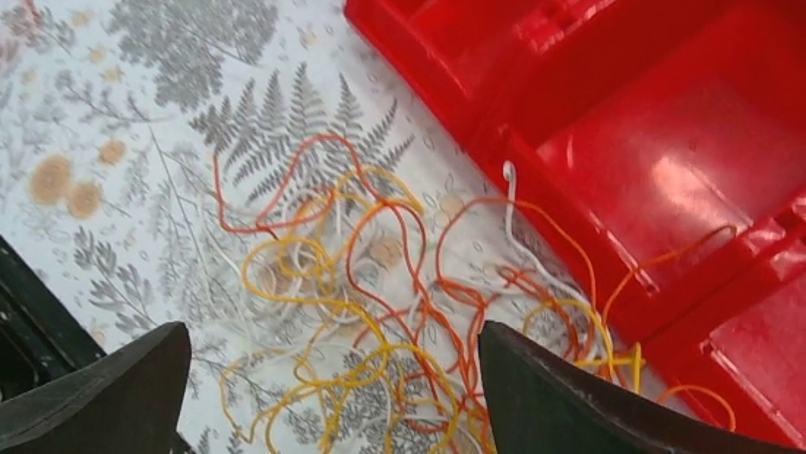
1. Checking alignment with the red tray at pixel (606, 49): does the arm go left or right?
Right
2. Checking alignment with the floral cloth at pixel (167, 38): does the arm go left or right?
Left
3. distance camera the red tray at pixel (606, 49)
257 millimetres
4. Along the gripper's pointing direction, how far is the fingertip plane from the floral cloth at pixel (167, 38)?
317 millimetres
